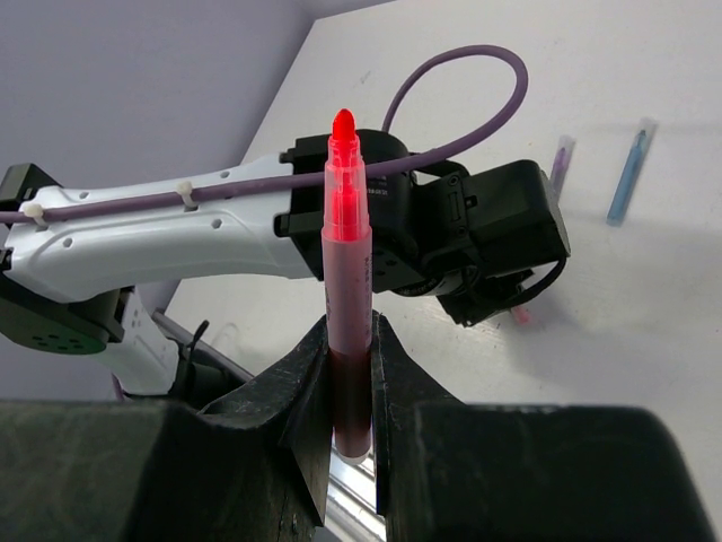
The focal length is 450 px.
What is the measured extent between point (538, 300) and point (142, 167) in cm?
70.7

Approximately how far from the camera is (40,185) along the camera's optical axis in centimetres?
28.8

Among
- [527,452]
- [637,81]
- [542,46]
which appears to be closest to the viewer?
[527,452]

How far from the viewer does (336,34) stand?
34.66 inches

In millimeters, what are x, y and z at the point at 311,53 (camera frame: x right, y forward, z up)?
(-120, 906, 442)

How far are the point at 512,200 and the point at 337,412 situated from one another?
0.566 ft

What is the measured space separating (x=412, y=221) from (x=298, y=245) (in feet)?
0.21

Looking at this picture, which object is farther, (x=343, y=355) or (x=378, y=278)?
(x=378, y=278)

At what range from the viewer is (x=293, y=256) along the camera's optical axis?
9.48 inches

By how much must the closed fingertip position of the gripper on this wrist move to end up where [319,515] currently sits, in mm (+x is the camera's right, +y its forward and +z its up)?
(-6, -52, -36)

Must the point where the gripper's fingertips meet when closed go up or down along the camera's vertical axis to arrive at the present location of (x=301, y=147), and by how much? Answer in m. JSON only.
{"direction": "up", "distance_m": 0.087}

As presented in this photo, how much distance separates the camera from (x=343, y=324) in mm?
106

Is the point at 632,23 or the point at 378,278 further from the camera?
the point at 632,23

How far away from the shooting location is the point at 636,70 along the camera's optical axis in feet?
1.58

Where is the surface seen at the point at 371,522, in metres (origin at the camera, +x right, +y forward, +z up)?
(0.001, 0.460, -0.264)

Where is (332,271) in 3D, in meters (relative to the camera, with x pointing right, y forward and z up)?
(-0.008, 0.098, -0.001)

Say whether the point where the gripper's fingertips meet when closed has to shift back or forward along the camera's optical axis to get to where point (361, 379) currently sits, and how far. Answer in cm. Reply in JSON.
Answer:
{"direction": "back", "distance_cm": 3.4}

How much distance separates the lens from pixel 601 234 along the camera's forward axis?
437mm

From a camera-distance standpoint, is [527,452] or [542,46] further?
[542,46]

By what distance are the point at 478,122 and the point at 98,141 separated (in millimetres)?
615

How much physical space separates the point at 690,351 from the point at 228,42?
894 mm

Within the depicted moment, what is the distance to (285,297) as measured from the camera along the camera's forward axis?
2.201ft

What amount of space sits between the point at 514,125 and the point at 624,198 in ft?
0.57

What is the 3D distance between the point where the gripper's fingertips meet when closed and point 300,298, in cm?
51.3

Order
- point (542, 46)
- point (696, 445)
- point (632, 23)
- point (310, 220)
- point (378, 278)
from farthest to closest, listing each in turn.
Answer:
point (542, 46) > point (632, 23) > point (696, 445) > point (378, 278) > point (310, 220)

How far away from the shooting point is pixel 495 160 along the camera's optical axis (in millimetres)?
543

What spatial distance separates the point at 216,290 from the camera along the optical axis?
78.6 centimetres
